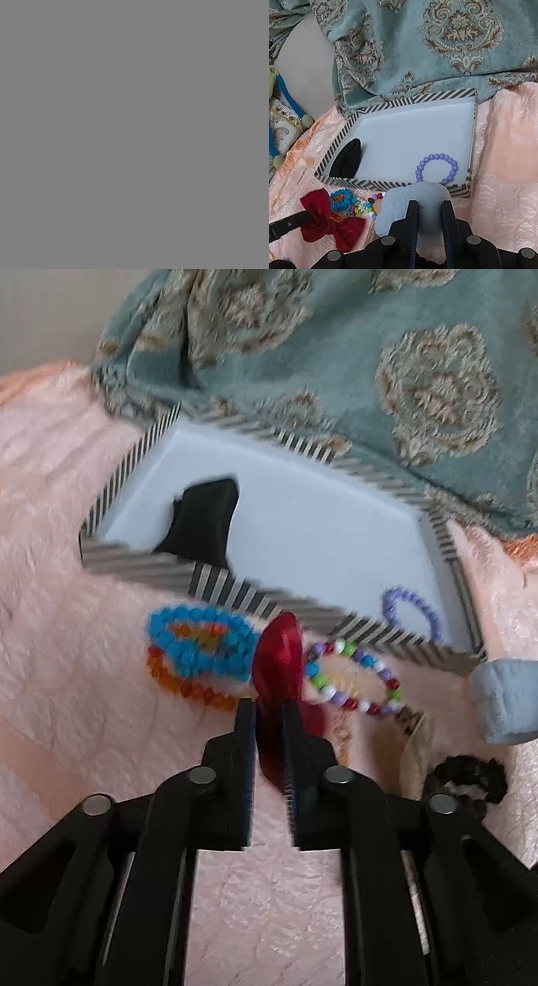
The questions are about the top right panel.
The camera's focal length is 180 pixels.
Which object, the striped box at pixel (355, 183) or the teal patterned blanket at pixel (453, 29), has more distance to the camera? The teal patterned blanket, I'd say.
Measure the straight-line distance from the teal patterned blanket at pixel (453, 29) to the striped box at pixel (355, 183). Roughly 415mm in a straight line.
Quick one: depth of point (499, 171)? 201mm or so.
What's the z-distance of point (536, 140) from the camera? It's 223mm away.
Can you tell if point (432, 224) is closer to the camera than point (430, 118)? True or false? true
